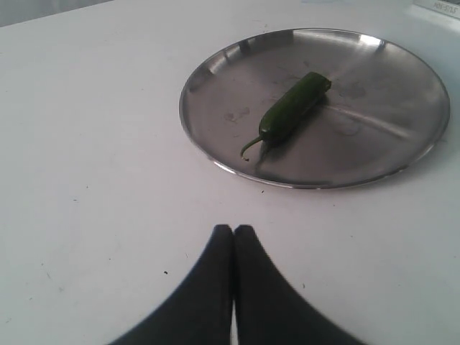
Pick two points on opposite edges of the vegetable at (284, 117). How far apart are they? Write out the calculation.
Physical span: about 3.2 cm
Endpoints: (271, 106), (295, 128)
Span in pixels = sqrt((295 - 271)^2 + (128 - 106)^2) = 33 px
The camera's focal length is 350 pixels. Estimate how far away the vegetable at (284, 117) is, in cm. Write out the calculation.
Depth = focal length * physical span / span in pixels = 350 * 3.2 / 33 = 33.9 cm
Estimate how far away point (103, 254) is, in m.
0.27
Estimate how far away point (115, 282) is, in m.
0.25
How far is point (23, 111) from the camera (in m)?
0.43
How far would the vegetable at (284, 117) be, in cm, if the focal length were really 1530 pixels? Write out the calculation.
Depth = focal length * physical span / span in pixels = 1530 * 3.2 / 33 = 148.4 cm
